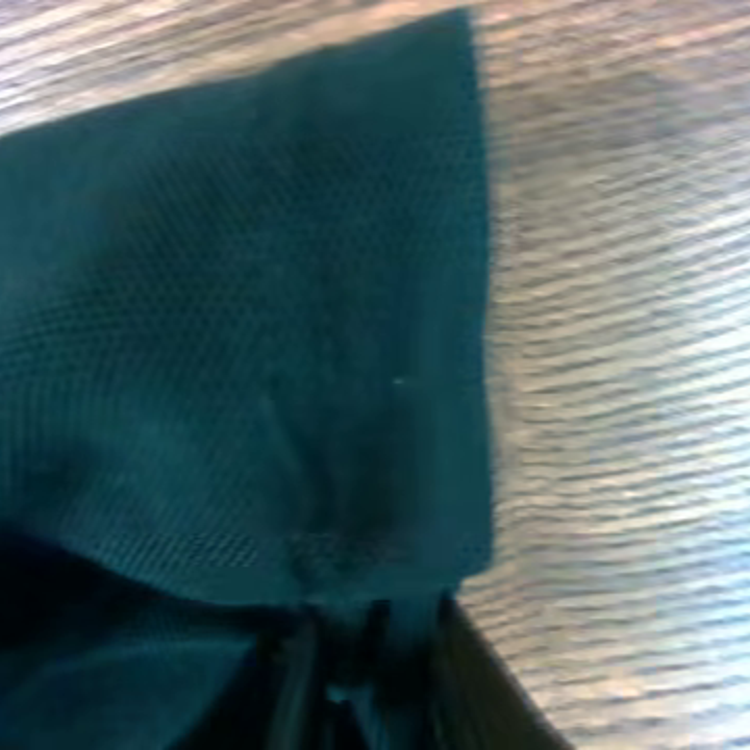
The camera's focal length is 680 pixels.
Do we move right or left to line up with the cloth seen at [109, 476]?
left
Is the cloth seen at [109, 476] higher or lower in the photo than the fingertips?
higher
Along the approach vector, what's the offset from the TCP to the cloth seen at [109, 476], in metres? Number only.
0.009
